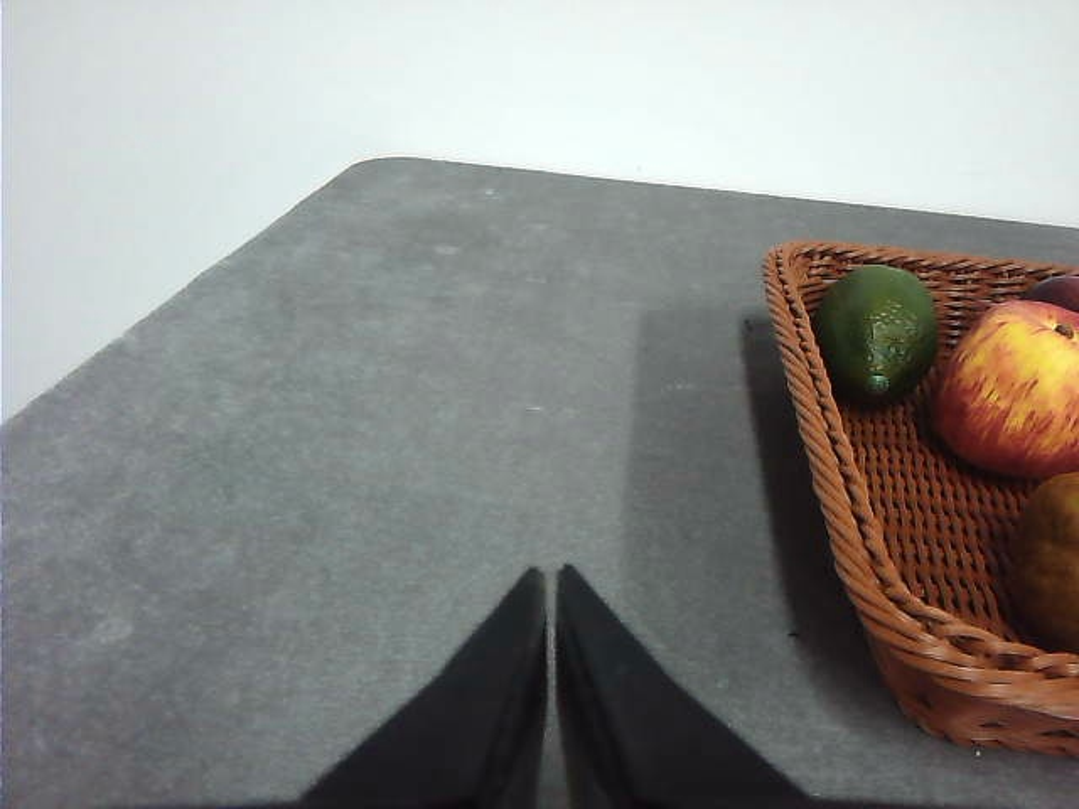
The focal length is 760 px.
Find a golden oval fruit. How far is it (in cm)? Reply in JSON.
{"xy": [1051, 560], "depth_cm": 24.8}
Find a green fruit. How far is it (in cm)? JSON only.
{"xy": [877, 329], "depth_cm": 35.5}
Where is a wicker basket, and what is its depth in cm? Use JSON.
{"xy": [852, 489], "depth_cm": 23.9}
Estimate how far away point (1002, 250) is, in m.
0.611
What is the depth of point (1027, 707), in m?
0.186
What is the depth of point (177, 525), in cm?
29.0
